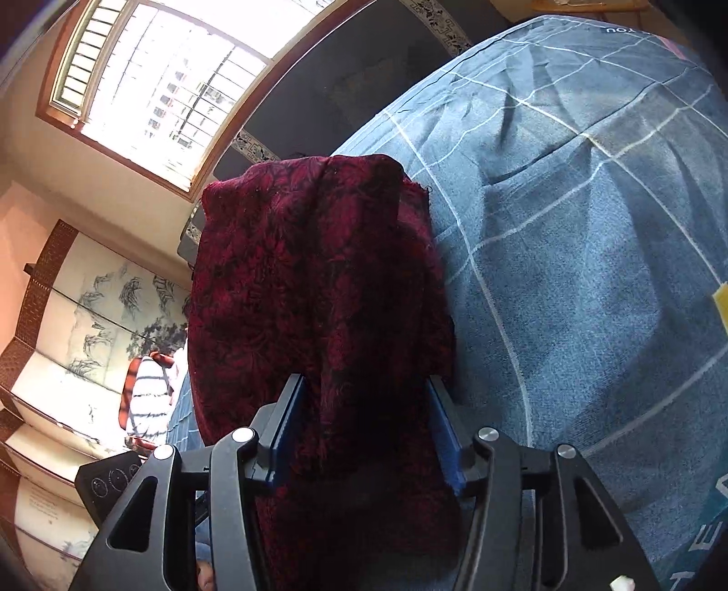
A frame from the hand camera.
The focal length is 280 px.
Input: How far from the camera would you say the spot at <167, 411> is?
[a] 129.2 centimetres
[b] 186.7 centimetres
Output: a
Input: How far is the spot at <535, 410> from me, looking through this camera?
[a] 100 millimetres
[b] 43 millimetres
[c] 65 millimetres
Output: a
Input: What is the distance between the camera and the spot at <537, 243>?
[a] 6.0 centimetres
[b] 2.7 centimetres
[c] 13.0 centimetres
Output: c
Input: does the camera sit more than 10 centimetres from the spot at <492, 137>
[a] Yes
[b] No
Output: a
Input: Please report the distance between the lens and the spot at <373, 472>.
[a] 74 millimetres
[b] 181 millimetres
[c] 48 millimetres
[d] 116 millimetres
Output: d
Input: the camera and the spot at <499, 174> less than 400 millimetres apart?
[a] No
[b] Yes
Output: b
